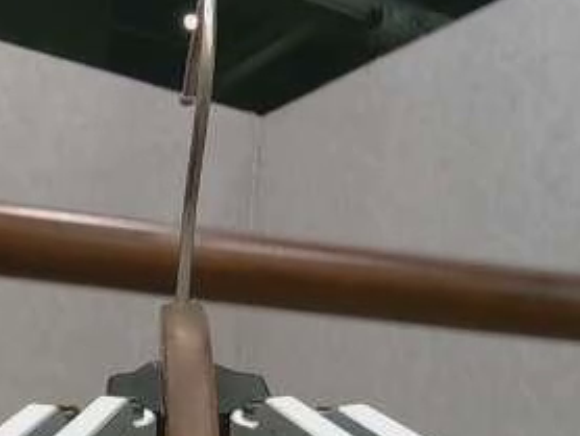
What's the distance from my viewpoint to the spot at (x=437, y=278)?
Looks like 273 millimeters.
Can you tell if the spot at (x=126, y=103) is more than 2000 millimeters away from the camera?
No
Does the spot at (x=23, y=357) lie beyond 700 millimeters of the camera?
Yes
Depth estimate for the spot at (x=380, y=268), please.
The spot at (x=380, y=268) sits about 267 millimeters away.
